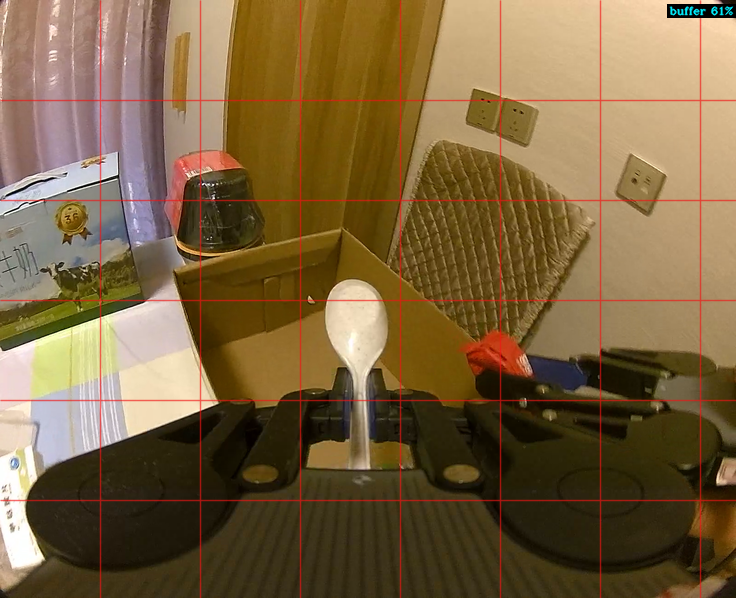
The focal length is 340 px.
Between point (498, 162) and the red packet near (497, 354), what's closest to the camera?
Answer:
The red packet near (497, 354) sits closer.
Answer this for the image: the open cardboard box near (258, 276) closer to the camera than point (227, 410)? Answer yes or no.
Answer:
no
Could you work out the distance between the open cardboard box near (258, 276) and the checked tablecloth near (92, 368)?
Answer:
My estimate is 25.5 centimeters.
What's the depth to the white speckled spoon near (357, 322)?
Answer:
Somewhere near 16.8 centimeters.
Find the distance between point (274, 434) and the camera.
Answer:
Its depth is about 7.5 centimeters.
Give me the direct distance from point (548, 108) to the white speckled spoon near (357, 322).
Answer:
About 65.4 centimeters, straight-line.
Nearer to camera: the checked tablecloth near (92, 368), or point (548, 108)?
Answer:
The checked tablecloth near (92, 368) is closer.
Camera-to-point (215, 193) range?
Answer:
Its depth is about 37.8 centimeters.
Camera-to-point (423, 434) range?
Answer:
That's 7.7 centimeters.
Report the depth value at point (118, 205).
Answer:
About 33.1 centimeters.
